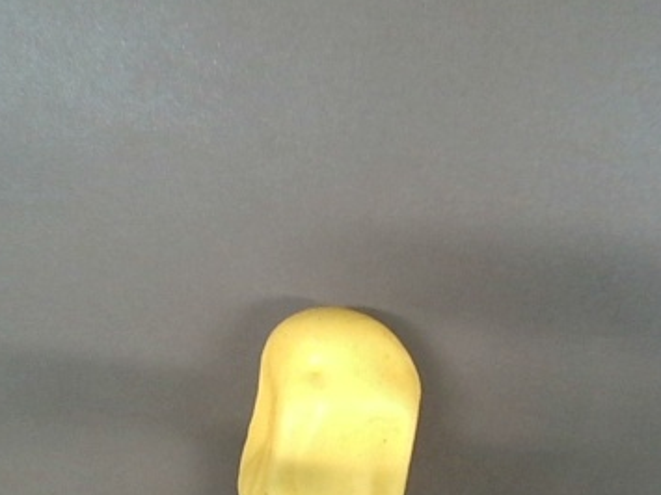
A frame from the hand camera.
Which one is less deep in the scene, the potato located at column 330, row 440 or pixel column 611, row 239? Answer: potato located at column 330, row 440
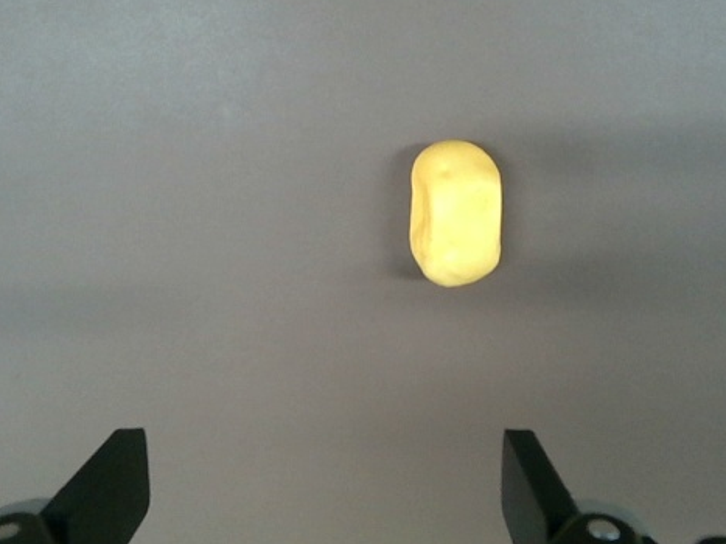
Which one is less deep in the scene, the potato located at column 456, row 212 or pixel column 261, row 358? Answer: potato located at column 456, row 212
